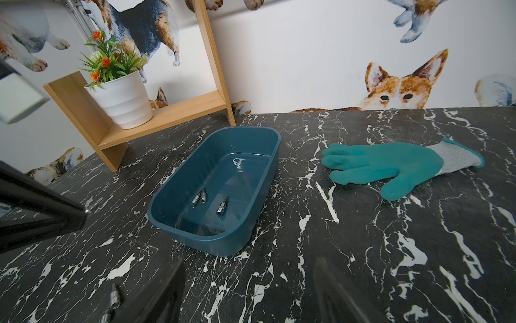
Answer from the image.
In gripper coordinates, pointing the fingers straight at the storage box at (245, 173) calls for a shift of 1.3 cm left and 9.9 cm down.
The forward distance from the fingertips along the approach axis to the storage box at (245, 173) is 27.0 cm.
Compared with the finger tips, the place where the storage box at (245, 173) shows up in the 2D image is higher.
